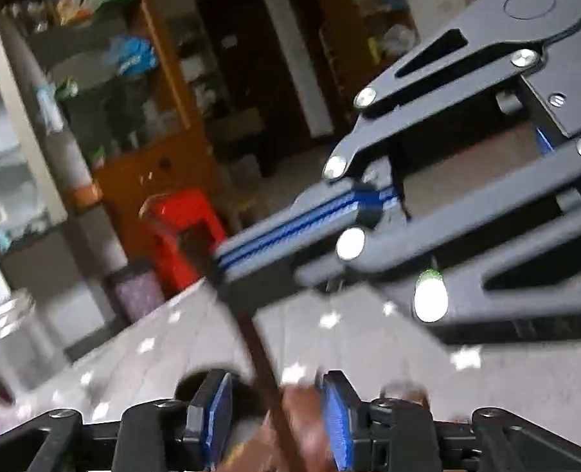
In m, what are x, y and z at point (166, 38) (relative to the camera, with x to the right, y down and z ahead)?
(-0.703, -1.151, 2.547)

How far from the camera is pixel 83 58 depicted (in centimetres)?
235.7

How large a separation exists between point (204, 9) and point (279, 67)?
1017 mm

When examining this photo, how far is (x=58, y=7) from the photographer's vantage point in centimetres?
220.1

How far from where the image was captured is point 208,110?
446.5cm

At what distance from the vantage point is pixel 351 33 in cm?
354.9

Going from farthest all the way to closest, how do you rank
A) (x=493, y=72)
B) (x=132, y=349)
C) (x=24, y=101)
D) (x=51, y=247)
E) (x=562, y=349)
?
(x=51, y=247) → (x=24, y=101) → (x=132, y=349) → (x=562, y=349) → (x=493, y=72)

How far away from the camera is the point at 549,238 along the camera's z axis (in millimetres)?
83

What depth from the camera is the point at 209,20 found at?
4.423 meters

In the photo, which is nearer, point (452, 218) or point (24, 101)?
point (452, 218)

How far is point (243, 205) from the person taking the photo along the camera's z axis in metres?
2.588

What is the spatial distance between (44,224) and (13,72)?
676 mm

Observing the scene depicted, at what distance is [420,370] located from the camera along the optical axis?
0.363 meters

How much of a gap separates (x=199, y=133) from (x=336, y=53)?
1.586m

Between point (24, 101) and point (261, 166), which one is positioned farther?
point (261, 166)

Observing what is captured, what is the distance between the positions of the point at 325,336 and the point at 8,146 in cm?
185.6

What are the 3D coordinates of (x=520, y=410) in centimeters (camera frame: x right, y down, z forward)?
(15.5, 11.4, 28.0)

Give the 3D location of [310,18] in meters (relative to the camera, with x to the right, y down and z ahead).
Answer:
(0.216, -2.222, 4.561)

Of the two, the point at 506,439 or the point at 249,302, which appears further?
the point at 249,302

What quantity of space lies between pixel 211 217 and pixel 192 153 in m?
0.483

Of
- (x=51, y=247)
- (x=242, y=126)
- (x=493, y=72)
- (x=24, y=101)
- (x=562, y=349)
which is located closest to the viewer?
(x=493, y=72)

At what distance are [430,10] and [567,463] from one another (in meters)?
4.308

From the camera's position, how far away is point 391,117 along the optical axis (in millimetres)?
137
